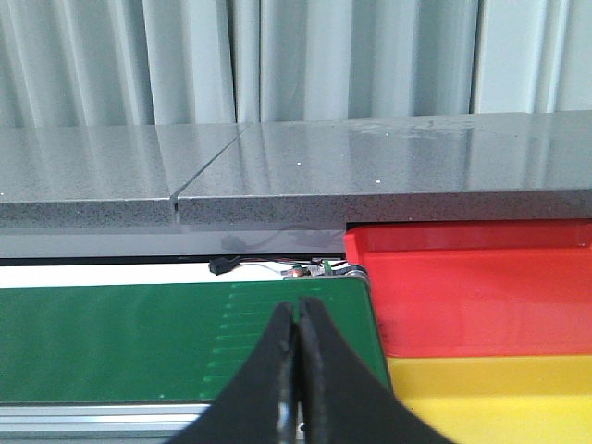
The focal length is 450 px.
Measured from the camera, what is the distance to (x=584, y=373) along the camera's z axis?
35.9cm

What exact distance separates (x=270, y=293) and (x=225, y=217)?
0.702ft

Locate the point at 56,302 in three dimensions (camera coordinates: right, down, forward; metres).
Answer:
(-0.208, 0.081, 0.404)

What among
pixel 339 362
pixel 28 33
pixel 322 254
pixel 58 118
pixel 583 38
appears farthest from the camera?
pixel 58 118

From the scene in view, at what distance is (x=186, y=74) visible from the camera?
46.08 inches

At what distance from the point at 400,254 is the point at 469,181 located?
0.129m

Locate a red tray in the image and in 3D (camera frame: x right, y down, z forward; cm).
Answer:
(473, 288), at (20.0, 8.5, 50.9)

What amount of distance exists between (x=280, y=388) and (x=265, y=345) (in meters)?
0.015

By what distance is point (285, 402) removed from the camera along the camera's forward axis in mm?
71

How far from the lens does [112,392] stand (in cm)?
29.4

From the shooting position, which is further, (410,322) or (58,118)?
(58,118)

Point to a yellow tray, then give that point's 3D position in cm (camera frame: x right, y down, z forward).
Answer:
(499, 399), at (16.2, 14.7, 36.0)

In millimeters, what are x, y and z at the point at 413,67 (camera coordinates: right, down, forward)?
(297, -352, 1124)

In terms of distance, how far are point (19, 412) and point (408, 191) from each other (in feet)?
1.471

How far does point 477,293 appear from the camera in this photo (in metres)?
0.499

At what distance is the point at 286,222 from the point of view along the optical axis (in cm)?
58.7

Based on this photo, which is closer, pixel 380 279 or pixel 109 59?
pixel 380 279

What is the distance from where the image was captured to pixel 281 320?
0.100 m

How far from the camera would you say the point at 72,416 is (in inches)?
11.28
